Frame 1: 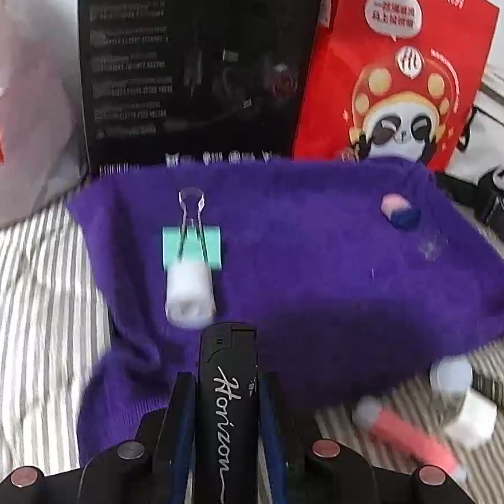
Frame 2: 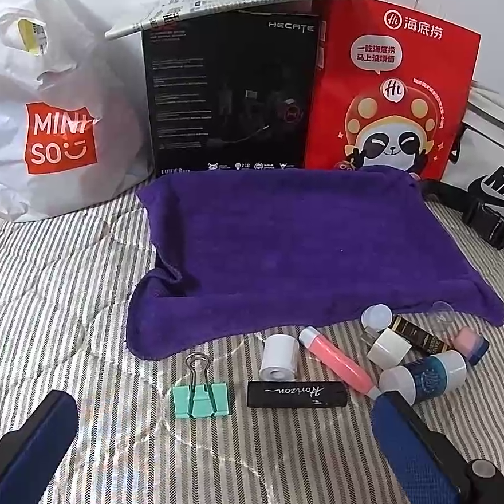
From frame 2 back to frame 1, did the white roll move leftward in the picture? yes
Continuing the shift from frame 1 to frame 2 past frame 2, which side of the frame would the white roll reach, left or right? right
